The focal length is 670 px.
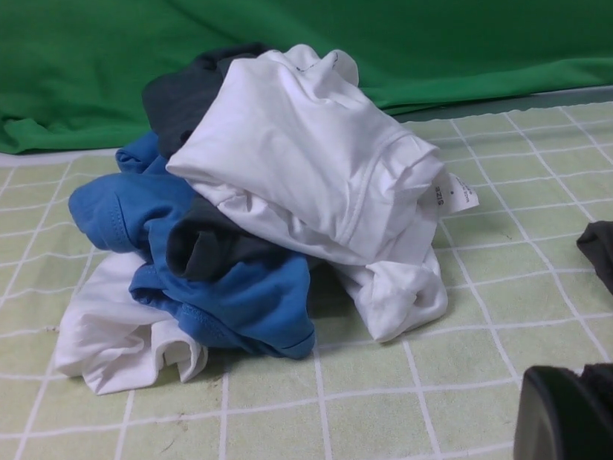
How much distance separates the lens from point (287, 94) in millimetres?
385

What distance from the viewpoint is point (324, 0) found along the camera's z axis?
583mm

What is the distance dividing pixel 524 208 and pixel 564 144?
0.108m

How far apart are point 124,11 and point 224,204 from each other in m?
0.309

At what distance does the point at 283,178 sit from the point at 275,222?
0.024 metres

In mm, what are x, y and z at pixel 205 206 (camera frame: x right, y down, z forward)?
(-50, -11, 333)

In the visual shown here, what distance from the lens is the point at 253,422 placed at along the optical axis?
31.3 cm

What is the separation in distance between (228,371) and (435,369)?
105mm

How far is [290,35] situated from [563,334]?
36.7 cm

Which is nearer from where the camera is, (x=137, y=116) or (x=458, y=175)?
(x=458, y=175)

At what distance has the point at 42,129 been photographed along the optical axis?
598 mm

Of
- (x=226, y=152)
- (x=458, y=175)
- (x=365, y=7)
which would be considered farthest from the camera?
(x=365, y=7)

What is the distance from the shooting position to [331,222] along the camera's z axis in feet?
1.165

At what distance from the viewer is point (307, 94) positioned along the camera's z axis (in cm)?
38.7

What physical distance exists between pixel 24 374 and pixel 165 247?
0.108 meters

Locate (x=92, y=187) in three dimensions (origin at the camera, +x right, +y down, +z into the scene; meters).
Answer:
(-0.117, -0.023, 0.370)

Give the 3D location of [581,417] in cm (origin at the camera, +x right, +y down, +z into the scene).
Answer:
(3.9, 2.7, 9.6)

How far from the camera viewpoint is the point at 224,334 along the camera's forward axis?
1.096 ft

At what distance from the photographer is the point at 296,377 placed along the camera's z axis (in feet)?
1.101

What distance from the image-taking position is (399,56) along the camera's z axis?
2.017ft

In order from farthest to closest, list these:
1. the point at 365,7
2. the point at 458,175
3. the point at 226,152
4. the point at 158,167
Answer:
the point at 365,7 > the point at 458,175 > the point at 158,167 > the point at 226,152

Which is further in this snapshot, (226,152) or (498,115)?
(498,115)

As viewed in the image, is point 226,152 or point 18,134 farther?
point 18,134
